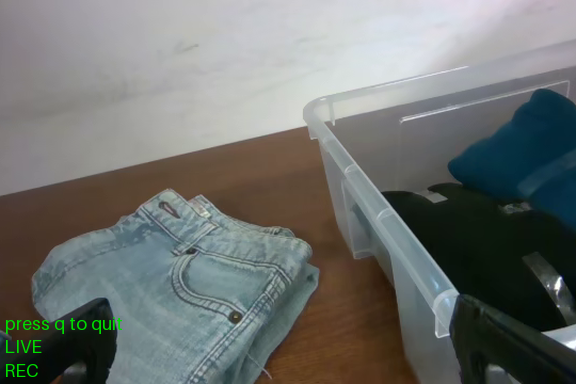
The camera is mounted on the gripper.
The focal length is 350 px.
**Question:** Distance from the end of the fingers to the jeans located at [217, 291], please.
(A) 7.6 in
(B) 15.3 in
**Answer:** A

